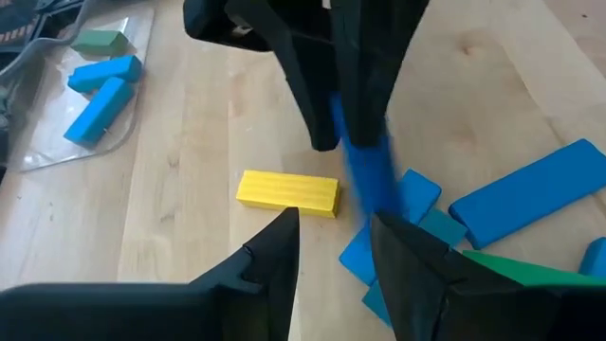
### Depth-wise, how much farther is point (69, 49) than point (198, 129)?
0.116 m

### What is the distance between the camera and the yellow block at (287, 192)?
0.215 m

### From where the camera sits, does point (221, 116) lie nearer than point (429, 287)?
no

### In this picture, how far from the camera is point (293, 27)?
0.131 m

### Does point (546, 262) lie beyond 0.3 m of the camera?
no

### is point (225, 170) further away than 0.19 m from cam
yes

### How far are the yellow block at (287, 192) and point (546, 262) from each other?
0.159 m

